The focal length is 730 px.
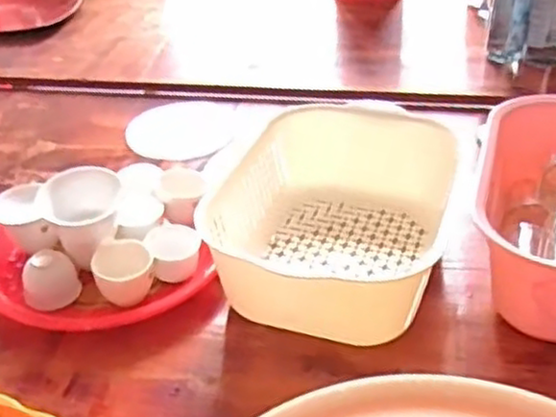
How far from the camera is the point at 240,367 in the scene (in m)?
0.638

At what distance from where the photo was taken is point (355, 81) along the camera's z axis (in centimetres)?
112.4

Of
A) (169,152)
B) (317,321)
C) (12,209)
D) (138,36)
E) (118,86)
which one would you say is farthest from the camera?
(138,36)

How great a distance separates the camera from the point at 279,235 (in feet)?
2.565

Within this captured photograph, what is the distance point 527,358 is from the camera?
25.10 inches

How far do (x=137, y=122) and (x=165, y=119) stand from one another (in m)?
0.038

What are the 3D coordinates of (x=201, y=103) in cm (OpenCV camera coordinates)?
(-11.1, -15.2, 104.4)

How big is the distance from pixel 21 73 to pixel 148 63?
0.209 m

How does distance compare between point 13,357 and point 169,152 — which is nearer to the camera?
point 13,357

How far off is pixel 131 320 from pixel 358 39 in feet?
2.247

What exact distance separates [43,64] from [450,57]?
0.732 meters

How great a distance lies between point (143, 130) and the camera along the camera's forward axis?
0.979 meters

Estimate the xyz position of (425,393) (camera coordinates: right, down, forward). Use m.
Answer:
(0.092, 0.115, 0.460)

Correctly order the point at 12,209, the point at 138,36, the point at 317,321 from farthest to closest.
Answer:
the point at 138,36 → the point at 12,209 → the point at 317,321

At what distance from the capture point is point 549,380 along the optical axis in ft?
2.020

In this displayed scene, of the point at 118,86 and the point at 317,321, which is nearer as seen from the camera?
the point at 317,321

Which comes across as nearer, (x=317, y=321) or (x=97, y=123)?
(x=317, y=321)

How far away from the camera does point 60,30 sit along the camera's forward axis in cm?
128.6

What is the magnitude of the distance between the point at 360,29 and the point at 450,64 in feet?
0.755

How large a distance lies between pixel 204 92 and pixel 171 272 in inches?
16.66

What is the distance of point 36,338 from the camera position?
671mm

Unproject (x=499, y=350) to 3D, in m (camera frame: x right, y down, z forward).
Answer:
(0.194, 0.124, 0.646)

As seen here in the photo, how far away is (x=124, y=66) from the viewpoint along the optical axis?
1127 mm
